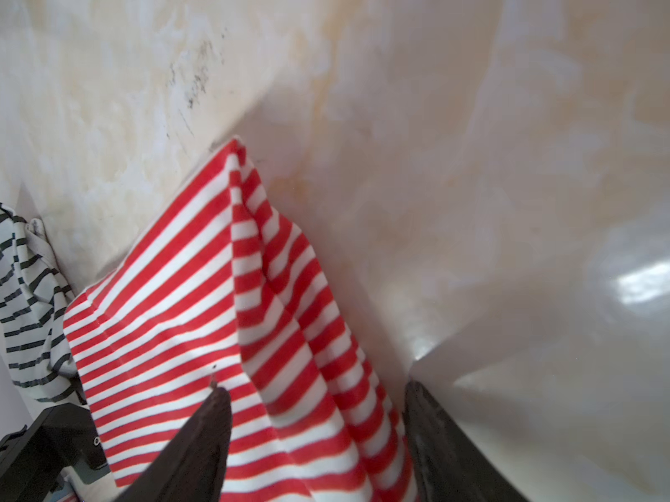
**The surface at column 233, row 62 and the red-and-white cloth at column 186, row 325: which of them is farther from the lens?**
The red-and-white cloth at column 186, row 325

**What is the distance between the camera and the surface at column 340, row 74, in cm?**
8.2 centimetres

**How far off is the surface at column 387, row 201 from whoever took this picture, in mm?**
86 millimetres

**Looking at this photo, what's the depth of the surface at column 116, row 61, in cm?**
12.9 centimetres

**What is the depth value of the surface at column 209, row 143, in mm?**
114 millimetres

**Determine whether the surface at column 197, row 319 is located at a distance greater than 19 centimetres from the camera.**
No

